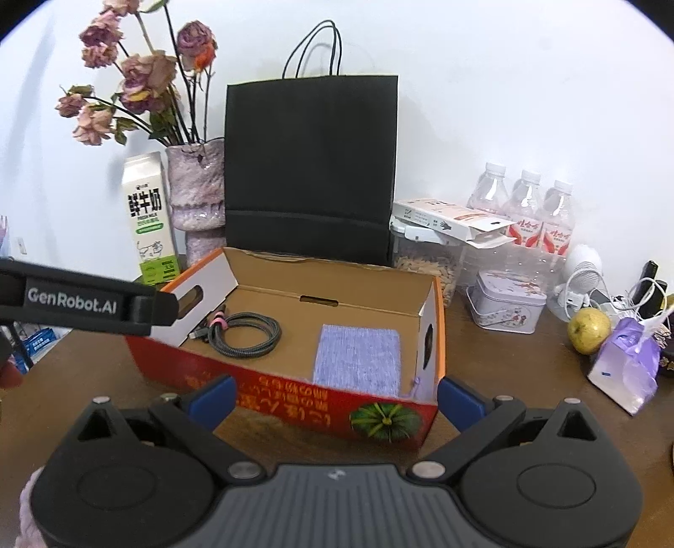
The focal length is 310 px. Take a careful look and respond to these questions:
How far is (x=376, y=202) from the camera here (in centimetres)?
39.3

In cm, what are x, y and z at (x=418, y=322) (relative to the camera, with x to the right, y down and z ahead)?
(11.1, 2.6, 43.2)

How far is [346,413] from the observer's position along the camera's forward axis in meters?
0.247

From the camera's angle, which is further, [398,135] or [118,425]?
[398,135]

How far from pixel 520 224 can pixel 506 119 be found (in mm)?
173

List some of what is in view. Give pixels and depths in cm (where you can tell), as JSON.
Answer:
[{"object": "coiled cable", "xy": [247, 333]}, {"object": "purple cloth", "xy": [357, 353], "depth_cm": 36.3}]

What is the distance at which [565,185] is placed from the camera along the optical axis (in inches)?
15.02

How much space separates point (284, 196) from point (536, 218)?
39.4cm

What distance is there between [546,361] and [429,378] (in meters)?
0.225

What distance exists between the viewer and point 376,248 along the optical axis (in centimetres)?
42.7

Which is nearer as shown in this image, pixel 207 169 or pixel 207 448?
pixel 207 448

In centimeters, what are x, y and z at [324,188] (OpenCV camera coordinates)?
(-2.0, -15.6, 40.5)

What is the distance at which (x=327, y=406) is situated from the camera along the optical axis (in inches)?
9.73

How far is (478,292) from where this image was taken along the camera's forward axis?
430 millimetres

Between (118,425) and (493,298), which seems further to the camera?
(493,298)

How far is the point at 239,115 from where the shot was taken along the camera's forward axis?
376 mm

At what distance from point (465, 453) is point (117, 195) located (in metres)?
0.875

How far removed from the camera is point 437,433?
27.6 centimetres
